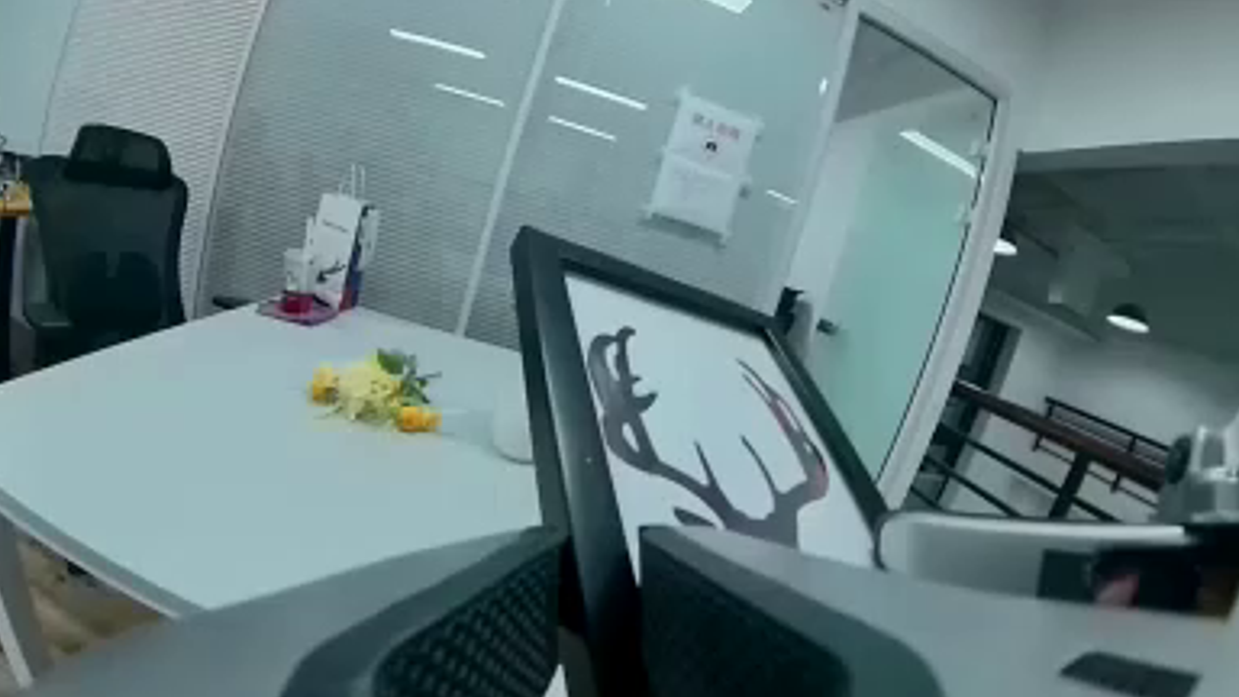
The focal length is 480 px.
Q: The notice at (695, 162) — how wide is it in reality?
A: Looks like 34.4 centimeters.
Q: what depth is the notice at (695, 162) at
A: 174.4 centimeters or so.
